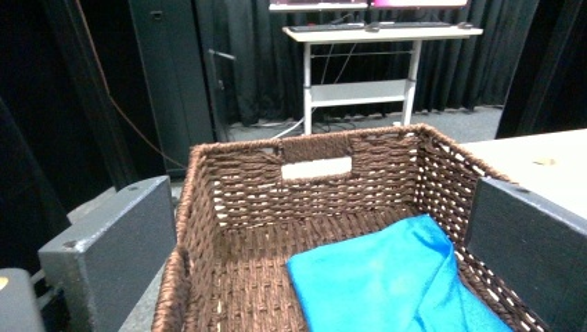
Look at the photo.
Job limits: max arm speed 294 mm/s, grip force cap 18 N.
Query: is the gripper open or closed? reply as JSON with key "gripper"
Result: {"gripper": "open"}
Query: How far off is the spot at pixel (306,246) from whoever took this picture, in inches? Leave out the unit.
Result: 13.5
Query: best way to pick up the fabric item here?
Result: Pinch a raised fold and lift gently.
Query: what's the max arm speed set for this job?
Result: 294 mm/s
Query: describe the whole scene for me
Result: A brown woven basket sits in front of the camera with a bright blue cloth lying inside it, and grey gripper pads show at the left and right edges. Behind it is a white desk with monitors on top, against dark curtains. A pale surface runs along the right side.
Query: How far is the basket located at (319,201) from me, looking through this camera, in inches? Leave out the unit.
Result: 14.4
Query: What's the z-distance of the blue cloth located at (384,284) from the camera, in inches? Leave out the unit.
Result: 10.7
